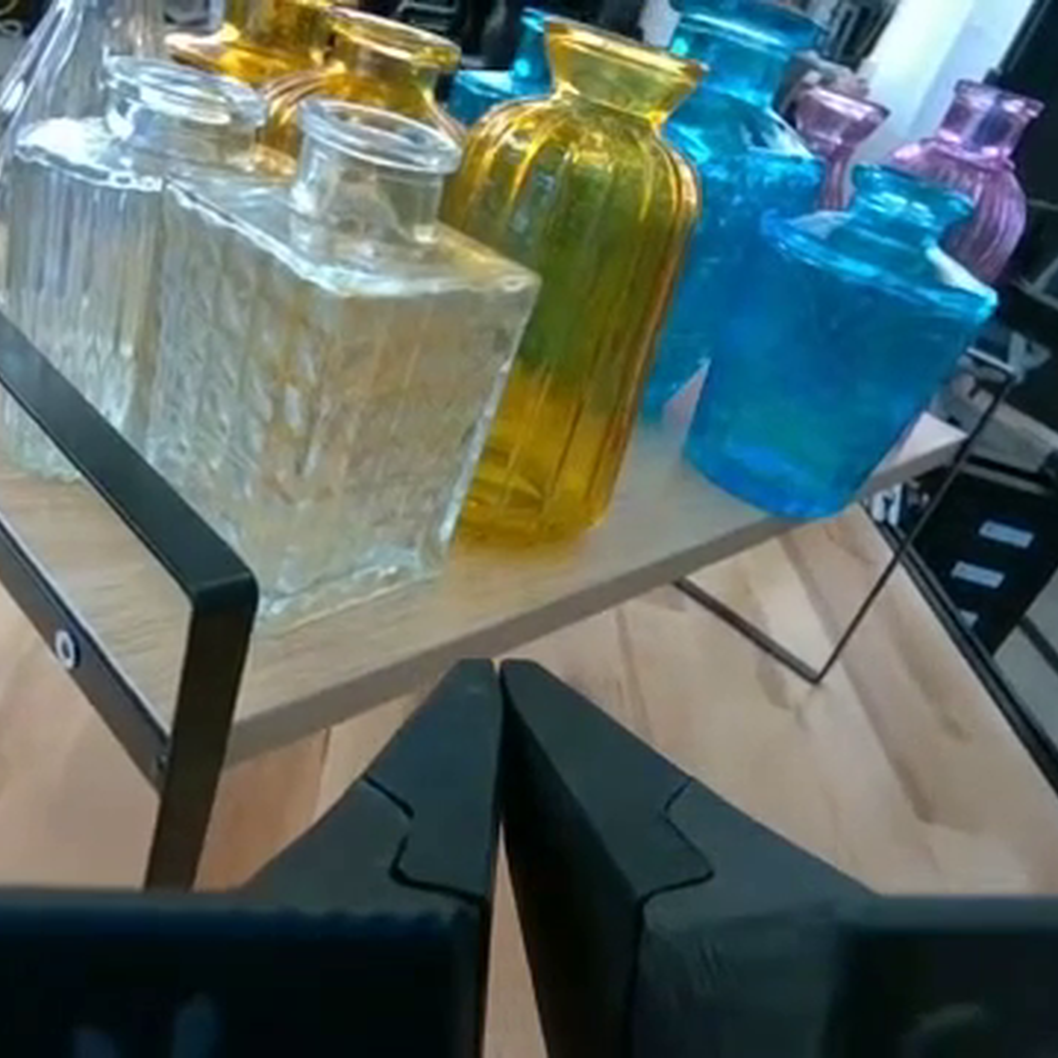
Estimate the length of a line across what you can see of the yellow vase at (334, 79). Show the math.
Real size ≈ 4.2 cm
Edges: (272, 82), (445, 75)
Apparent size = √((445 - 272)² + (82 - 75)²) = 173 px
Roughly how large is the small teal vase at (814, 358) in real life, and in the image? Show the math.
Real size ≈ 10.1 cm
Edges: (727, 487), (932, 185)
Apparent size = √((932 - 727)² + (487 - 185)²) = 365 px
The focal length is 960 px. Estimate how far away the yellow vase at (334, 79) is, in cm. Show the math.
Distance = focal length × real size / apparent size = 960 × 4.2 / 173 = 23.3 cm
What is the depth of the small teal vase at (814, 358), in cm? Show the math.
Distance = focal length × real size / apparent size = 960 × 10.1 / 365 = 26.6 cm
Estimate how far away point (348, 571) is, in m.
0.187
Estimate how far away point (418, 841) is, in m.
0.064
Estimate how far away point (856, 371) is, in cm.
27.2
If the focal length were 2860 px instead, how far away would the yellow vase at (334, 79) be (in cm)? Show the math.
Distance = focal length × real size / apparent size = 2860 × 4.2 / 173 = 69.4 cm
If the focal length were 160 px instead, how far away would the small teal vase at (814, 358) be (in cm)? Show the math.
Distance = focal length × real size / apparent size = 160 × 10.1 / 365 = 4.4 cm
